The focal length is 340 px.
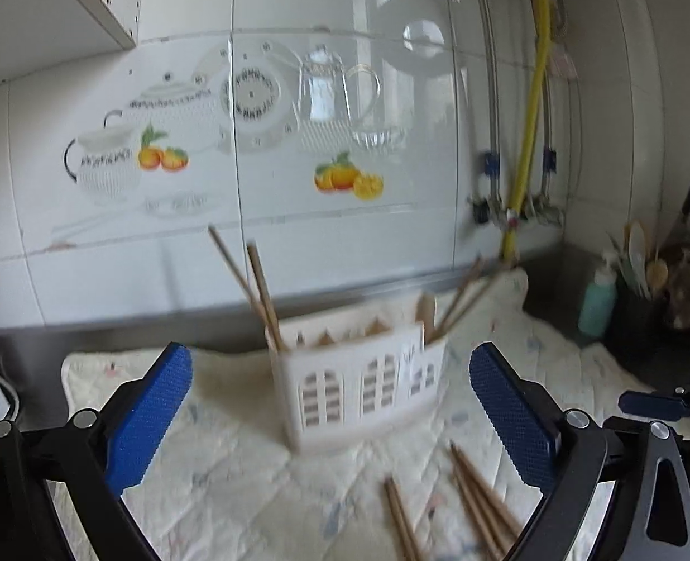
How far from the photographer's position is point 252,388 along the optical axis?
0.455 m

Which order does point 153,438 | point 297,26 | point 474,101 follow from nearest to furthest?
point 153,438 < point 297,26 < point 474,101

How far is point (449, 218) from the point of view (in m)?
0.534

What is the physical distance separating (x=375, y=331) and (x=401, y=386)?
0.070 meters

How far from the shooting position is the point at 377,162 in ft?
1.504

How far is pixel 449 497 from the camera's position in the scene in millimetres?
287

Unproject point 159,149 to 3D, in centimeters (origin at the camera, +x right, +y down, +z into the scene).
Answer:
(-22.6, -15.6, 35.4)

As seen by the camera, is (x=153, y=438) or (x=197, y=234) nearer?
(x=153, y=438)

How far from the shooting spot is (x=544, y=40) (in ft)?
1.228

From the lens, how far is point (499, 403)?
0.305ft

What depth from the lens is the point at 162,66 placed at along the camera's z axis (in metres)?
0.315

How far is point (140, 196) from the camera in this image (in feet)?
1.199

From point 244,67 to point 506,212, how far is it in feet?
1.403

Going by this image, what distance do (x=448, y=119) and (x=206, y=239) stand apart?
396 millimetres

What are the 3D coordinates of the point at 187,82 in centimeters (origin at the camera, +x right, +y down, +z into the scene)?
(-19.2, -23.7, 33.5)

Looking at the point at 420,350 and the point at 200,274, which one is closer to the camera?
the point at 420,350

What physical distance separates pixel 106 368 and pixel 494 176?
0.649 metres

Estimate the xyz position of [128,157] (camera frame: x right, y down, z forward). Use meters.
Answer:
(-0.266, -0.145, 0.342)

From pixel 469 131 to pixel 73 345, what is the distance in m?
0.692

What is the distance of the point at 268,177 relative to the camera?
1.364 feet

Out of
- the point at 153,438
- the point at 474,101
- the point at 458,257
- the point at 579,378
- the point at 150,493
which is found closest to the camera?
the point at 153,438

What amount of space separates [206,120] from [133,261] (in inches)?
8.12

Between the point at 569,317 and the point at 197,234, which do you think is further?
the point at 569,317
